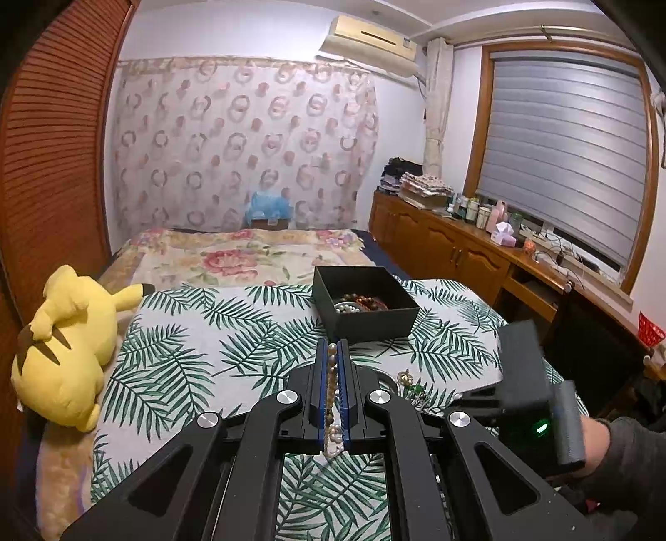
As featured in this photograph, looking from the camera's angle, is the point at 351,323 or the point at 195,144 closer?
the point at 351,323

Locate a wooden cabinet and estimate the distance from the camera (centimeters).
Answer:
[450,246], 156.0 centimeters

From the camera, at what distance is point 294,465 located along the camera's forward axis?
7.54 inches

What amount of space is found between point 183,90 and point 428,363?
2.308 metres

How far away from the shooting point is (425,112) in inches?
76.19

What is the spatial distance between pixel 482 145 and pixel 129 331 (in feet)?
7.691

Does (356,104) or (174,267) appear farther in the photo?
(356,104)

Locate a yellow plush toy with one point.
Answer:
(67,346)

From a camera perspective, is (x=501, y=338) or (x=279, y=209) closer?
(x=501, y=338)

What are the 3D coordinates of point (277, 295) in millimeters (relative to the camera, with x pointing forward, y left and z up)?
(430, 93, -20)

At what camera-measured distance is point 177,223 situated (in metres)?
1.847

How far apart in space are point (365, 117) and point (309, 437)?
244.3 cm

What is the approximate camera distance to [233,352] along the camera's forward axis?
30.2cm

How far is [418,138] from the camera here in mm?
2183

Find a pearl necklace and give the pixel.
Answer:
[332, 387]

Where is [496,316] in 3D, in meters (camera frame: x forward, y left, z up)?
(0.470, -0.355, -0.071)

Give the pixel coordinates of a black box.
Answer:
(362, 306)

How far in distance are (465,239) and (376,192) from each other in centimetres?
114.8

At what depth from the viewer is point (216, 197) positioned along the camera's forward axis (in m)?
1.886

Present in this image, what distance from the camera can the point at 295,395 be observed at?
0.078 meters

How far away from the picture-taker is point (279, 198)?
208.1cm
